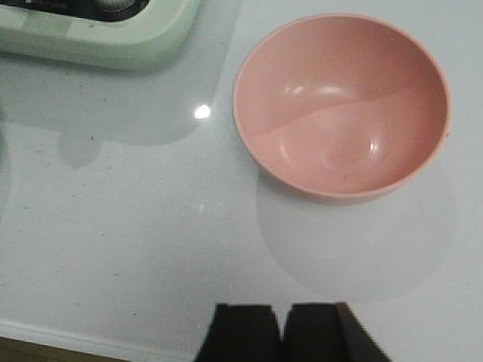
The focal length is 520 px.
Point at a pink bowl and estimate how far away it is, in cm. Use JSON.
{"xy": [340, 98], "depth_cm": 36.6}
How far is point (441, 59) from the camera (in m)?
0.407
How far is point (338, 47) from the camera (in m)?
0.352
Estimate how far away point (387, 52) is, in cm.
34.9
